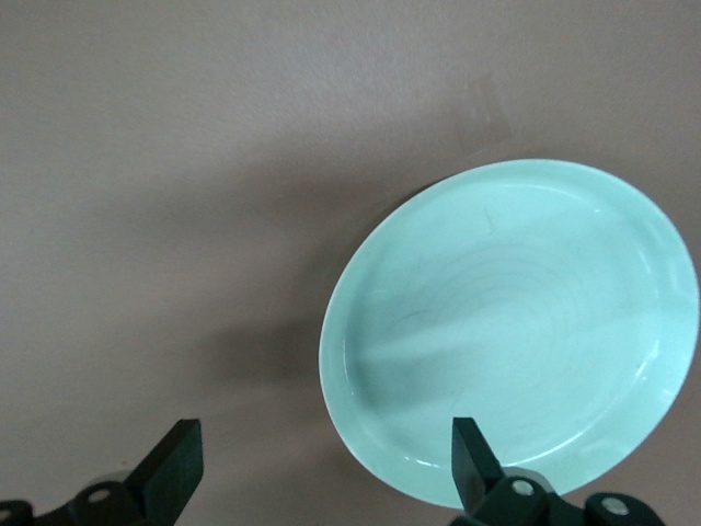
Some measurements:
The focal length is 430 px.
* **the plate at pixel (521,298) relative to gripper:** right by 9.4 centimetres, up by 4.2 centimetres, forward by 5.2 centimetres
